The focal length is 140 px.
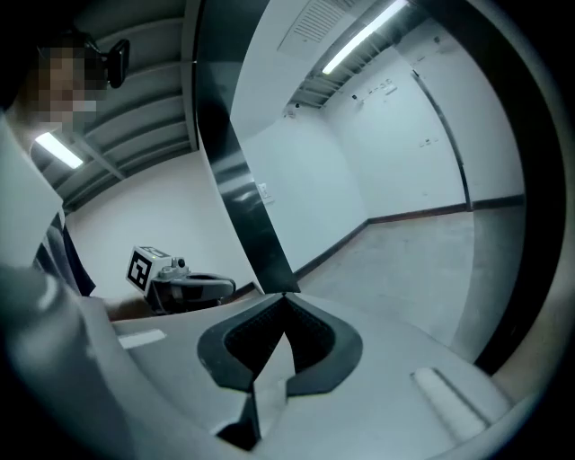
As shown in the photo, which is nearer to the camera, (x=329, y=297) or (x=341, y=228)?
(x=329, y=297)

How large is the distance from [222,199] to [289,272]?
1172 millimetres

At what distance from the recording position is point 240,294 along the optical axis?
200.0 cm

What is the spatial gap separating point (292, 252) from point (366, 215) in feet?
6.873

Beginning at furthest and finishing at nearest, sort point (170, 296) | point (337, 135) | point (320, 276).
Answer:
point (337, 135), point (320, 276), point (170, 296)

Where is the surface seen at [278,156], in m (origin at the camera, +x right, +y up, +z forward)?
(-0.141, 1.145, 2.115)

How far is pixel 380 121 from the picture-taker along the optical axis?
1.983 metres

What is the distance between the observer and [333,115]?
2.735 meters

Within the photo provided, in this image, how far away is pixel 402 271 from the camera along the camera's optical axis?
3.820ft

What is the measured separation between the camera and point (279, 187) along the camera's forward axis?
2065 millimetres

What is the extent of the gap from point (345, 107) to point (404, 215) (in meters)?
2.734

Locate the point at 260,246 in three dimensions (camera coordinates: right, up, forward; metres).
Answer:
(-0.289, -0.236, 1.514)

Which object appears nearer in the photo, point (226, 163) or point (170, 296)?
point (170, 296)

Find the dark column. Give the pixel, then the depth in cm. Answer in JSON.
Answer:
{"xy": [236, 179], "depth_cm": 146.8}

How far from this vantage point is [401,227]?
2049mm

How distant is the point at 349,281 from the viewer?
147.8cm

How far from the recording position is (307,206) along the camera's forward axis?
2.246m

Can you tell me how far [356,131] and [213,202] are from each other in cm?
326.2
